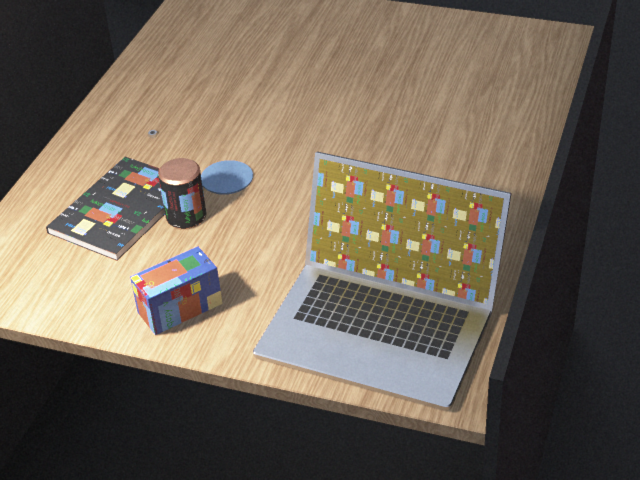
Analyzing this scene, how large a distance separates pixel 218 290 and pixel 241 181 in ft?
1.07

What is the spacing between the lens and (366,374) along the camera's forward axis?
1.85 metres

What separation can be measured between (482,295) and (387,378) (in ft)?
0.73

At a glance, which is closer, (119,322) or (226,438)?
(119,322)

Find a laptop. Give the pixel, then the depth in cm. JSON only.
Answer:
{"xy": [391, 281], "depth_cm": 199.8}

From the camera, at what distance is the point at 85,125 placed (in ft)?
7.91

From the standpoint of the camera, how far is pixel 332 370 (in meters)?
1.86

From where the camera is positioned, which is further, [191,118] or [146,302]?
[191,118]

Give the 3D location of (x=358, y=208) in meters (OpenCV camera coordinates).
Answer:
(0.064, -0.052, 1.976)

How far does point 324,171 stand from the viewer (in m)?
1.98

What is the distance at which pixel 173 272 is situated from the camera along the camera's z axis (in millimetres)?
1945

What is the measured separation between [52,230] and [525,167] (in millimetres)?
878

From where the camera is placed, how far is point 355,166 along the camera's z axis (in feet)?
6.41

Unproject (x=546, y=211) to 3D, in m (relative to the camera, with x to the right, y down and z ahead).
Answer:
(0.367, -0.046, 1.939)

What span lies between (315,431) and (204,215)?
97.7 cm

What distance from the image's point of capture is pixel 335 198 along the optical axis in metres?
1.99

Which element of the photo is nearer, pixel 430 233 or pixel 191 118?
pixel 430 233

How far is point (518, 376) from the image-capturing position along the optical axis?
188.6 cm

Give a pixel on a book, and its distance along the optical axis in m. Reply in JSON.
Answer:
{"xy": [113, 210], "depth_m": 2.177}
